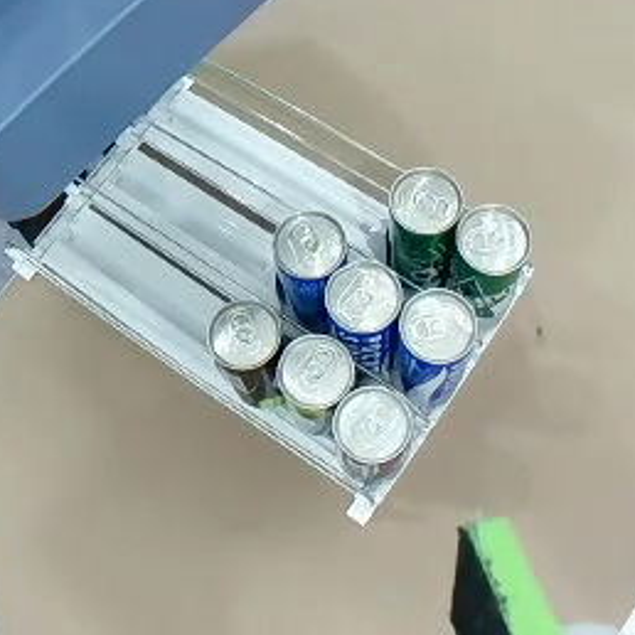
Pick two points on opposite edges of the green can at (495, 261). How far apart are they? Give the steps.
True size ≈ 4.9 cm
Opposite edges: (457, 242), (521, 274)
Apparent size = sqrt((521 - 457)^2 + (274 - 242)^2) = 72 px
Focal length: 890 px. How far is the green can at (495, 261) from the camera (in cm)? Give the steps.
Distance from the camera = focal length * true size / apparent size = 890 * 4.9 / 72 = 60.6 cm
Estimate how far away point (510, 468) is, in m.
0.662
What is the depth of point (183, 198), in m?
0.784
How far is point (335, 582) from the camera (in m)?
0.653
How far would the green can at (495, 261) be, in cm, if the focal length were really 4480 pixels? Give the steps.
Distance from the camera = focal length * true size / apparent size = 4480 * 4.9 / 72 = 304.9 cm
